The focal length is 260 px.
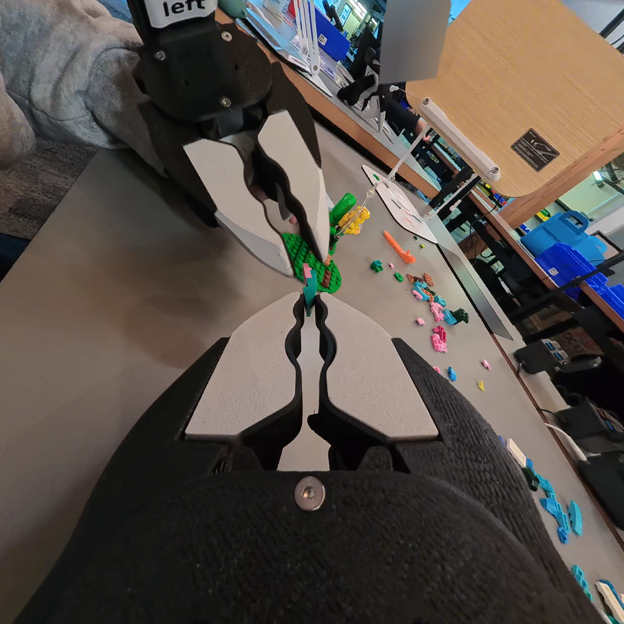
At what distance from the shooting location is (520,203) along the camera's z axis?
8.069 feet

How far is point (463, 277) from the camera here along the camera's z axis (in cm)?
59.0

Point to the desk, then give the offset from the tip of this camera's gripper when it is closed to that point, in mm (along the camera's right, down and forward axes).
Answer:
(101, 270), offset (-119, -15, 4)

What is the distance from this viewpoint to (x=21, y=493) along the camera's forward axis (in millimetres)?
90

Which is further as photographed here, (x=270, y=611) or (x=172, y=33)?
(x=172, y=33)

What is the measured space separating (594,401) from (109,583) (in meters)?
1.912

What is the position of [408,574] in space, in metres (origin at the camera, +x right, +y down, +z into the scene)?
(0.015, 0.041, 0.041)

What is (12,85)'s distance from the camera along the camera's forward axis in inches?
7.20

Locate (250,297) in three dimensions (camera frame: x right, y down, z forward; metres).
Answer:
(-0.047, -0.011, 0.200)

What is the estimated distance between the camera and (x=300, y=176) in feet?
0.513

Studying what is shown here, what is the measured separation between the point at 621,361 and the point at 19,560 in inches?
73.60

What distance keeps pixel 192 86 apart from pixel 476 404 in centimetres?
38.2

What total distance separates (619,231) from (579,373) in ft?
8.241

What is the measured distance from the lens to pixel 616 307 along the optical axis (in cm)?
145.4

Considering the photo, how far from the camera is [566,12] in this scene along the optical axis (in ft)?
1.413

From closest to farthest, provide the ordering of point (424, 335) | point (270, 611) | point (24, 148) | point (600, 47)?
point (270, 611) → point (24, 148) → point (424, 335) → point (600, 47)

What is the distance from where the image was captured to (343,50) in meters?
1.441

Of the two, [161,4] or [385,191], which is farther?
[385,191]
